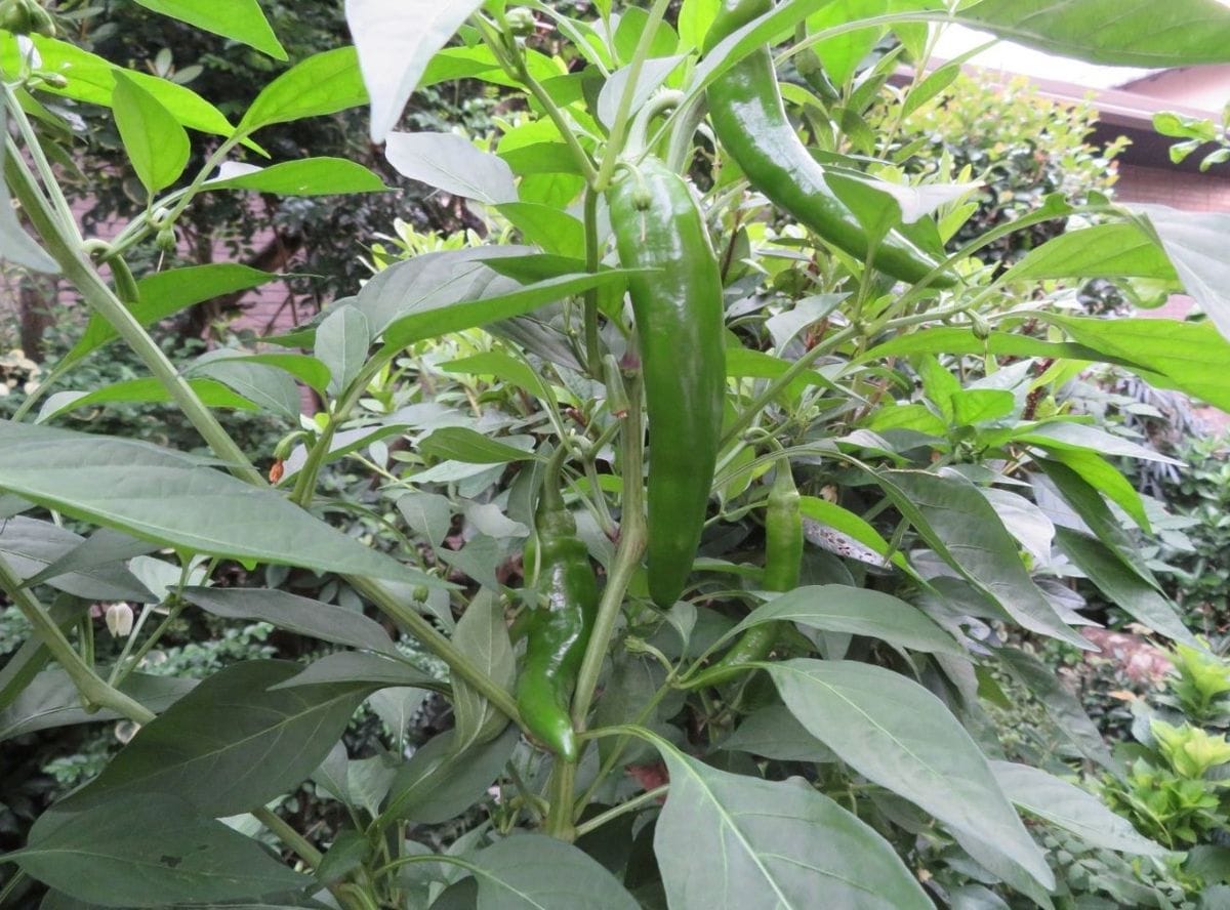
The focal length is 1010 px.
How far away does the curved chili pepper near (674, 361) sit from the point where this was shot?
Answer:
Approximately 30cm.
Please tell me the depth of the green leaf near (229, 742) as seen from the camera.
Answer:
Approximately 32cm.
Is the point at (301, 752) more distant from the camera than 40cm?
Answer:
Nope.
